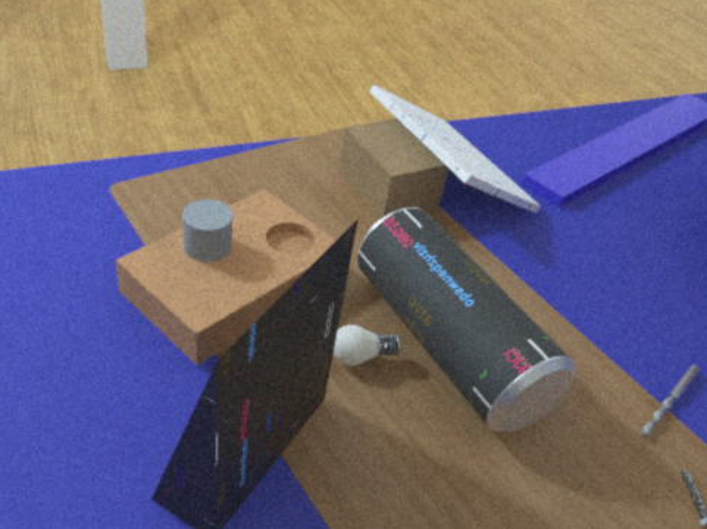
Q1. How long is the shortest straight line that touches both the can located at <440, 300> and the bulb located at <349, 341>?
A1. 0.8cm

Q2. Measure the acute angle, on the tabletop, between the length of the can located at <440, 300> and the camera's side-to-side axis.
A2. 59 degrees

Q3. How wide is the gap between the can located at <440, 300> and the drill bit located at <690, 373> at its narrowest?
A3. 4.9cm

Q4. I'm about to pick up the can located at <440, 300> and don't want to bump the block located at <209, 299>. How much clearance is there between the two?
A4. 0.9cm

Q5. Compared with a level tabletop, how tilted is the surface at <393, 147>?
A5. 0 degrees

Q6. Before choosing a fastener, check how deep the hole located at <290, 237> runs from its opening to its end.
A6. 0.7cm

